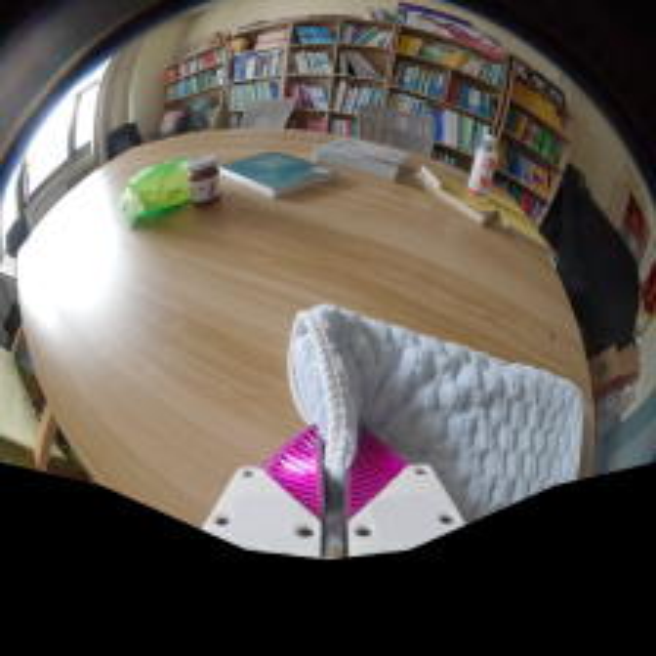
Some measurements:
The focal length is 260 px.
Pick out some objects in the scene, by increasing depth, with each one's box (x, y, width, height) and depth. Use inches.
- green plastic bag: [120, 158, 70, 67], 13.6 in
- dark glass jar: [187, 155, 36, 50], 13.9 in
- teal book: [220, 152, 117, 44], 17.7 in
- white bottle: [469, 135, 29, 61], 18.1 in
- yellow book: [416, 173, 135, 79], 22.2 in
- gray chair: [357, 105, 76, 53], 43.1 in

